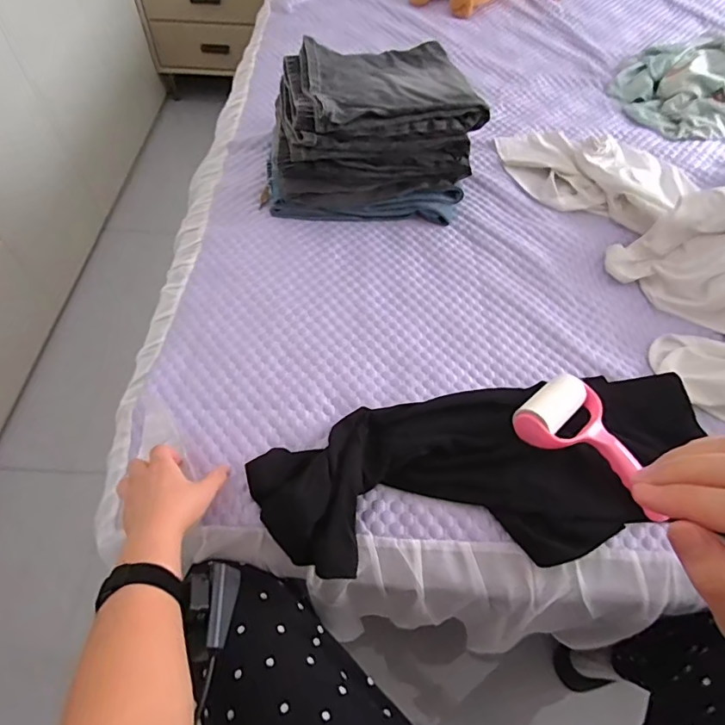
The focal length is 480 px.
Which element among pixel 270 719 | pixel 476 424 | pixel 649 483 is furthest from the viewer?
pixel 476 424

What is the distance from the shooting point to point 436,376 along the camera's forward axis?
67.4 centimetres

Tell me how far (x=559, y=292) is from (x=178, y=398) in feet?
2.00

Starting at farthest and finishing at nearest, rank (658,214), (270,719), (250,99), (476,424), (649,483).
(250,99), (658,214), (476,424), (270,719), (649,483)

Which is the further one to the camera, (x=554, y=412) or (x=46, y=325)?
(x=46, y=325)

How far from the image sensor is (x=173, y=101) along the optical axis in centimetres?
201.5

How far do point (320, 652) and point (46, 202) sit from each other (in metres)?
1.38

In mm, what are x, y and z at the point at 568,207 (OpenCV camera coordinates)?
(393, -296, 917)

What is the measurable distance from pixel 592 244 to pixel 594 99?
60.0 cm

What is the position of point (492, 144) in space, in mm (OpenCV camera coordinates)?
(280, -471, 1039)

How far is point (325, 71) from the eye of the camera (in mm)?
798

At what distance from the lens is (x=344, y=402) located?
2.104 feet

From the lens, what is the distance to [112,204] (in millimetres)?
1611

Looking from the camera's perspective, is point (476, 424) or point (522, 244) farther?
point (522, 244)

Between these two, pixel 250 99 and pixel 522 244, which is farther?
pixel 250 99

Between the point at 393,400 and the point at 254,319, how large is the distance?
0.25m

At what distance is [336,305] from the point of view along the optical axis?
0.75 m

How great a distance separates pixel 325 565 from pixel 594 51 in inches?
62.55

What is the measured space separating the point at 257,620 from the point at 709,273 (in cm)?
80.5

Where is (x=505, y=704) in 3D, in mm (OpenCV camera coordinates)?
(383, 920, 1294)

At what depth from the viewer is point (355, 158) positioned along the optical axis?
774 mm

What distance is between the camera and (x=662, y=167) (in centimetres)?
101.6

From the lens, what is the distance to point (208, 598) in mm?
401
